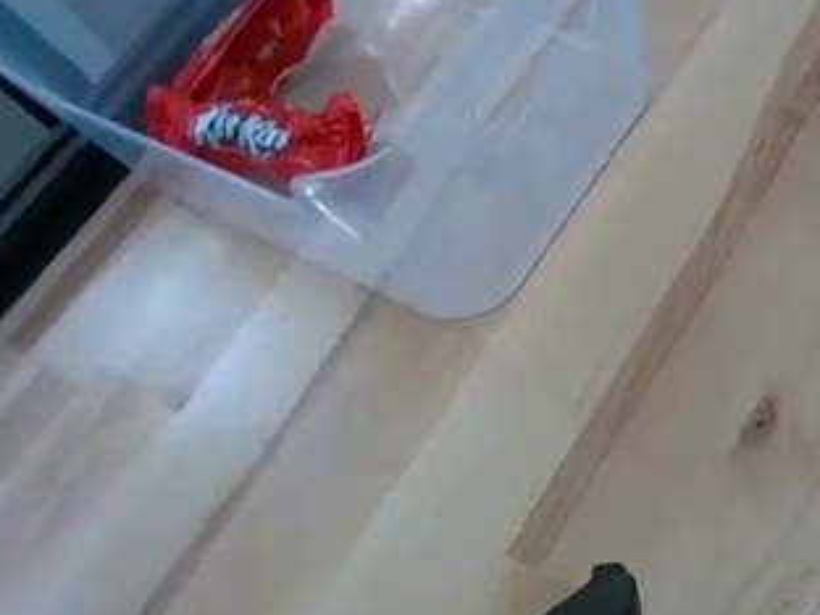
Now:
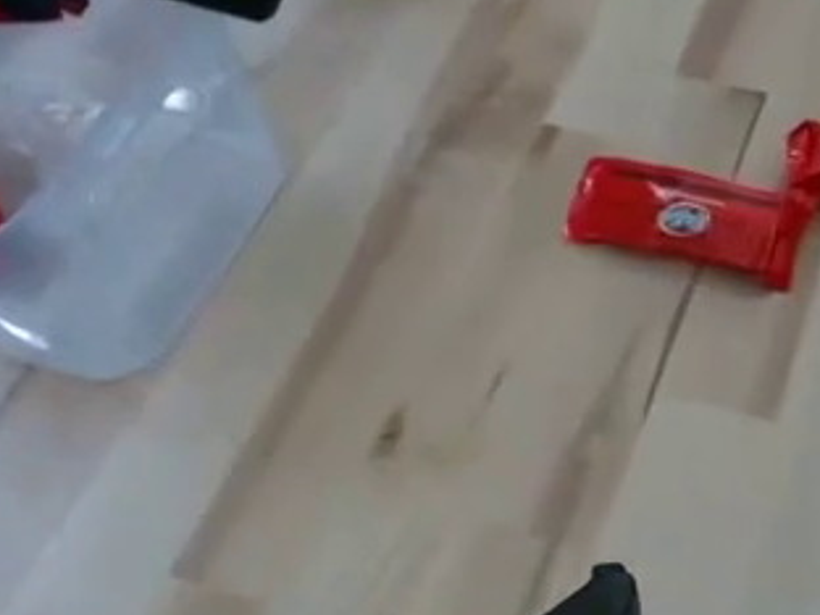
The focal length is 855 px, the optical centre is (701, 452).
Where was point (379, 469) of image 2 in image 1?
[747, 465]
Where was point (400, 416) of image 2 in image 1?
[775, 402]
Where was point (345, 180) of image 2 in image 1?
[717, 101]
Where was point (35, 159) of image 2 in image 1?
[382, 60]
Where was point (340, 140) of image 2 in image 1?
[713, 53]
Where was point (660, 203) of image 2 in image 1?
out of view
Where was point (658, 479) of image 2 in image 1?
out of view
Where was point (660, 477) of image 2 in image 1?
out of view
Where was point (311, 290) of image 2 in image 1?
[674, 233]
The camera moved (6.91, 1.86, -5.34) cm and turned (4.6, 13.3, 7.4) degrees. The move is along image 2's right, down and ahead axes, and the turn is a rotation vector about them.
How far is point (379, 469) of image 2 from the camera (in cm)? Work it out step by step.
In image 1: (747, 465)
Lens distortion: small
Without the rotation = (747, 465) rotated by (-4.6, -13.3, -7.4) degrees = (553, 542)
Parallax in x = 553 - 379 = 174 px
Pixels from centre = 553 - 701 = -148 px
Depth = (focal length · move right - pixels from centre · move ahead) / parallax = (855 · 6.91 - (-148) · (-5.34)) / 174 = (5908.05 - 790.32) / 174 = 5117.73 / 174 = 29.4 cm
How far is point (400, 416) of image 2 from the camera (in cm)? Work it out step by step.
In image 1: (775, 402)
Lens distortion: small
Without the rotation = (775, 402) rotated by (-4.6, -13.3, -7.4) degrees = (573, 474)
Parallax in x = 573 - 400 = 173 px
Pixels from centre = 573 - 701 = -128 px
Depth = (focal length · move right - pixels from centre · move ahead) / parallax = (855 · 6.91 - (-128) · (-5.34)) / 173 = (5908.05 - 683.52) / 173 = 5224.53 / 173 = 30.2 cm
